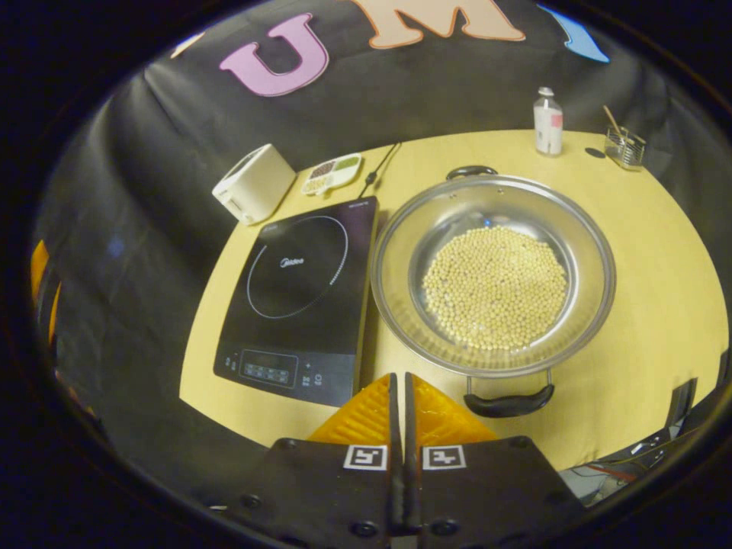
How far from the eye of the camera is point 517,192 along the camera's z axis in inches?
10.35

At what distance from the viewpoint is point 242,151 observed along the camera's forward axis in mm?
537

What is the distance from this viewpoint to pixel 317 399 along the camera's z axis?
0.751ft

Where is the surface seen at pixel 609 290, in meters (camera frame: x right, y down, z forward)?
(0.233, 0.015, 0.148)

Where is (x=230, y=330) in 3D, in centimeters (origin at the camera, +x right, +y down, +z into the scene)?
(-22.4, 10.0, 34.6)

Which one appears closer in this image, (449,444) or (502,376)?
(449,444)

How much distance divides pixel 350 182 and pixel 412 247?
33.7cm

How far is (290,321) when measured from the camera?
0.989 ft

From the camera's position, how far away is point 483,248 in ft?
0.99

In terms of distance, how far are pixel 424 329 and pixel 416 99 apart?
1.973 ft

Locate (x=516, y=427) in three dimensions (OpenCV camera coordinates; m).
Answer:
(0.150, 0.183, 0.170)

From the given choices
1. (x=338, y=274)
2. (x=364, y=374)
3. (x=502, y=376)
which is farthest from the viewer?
(x=338, y=274)

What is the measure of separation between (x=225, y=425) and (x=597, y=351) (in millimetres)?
577

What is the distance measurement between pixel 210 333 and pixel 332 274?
14.15 inches

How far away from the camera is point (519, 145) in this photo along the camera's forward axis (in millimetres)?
420

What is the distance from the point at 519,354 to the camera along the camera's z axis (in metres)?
0.20

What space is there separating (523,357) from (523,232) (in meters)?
0.20

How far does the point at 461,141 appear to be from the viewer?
0.51 m

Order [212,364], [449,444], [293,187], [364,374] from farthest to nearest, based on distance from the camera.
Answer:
[293,187], [212,364], [364,374], [449,444]

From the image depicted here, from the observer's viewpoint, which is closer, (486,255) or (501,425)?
(501,425)

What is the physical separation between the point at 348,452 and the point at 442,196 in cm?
31.7

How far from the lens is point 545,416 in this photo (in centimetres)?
16.1

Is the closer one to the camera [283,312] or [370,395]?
[370,395]
